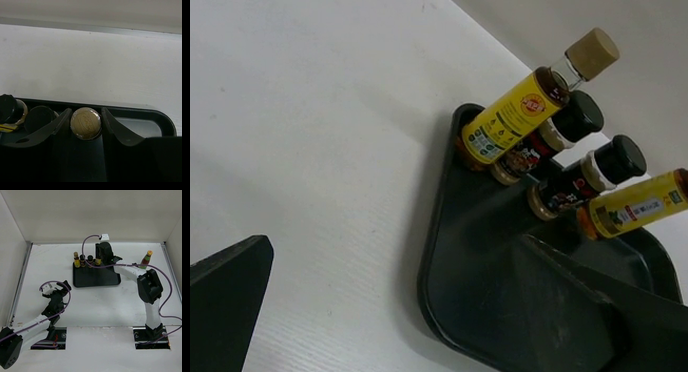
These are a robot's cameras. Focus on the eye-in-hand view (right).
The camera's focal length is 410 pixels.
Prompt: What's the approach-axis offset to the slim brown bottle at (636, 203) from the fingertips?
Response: Around 148mm forward.

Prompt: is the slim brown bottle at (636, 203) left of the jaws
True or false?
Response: false

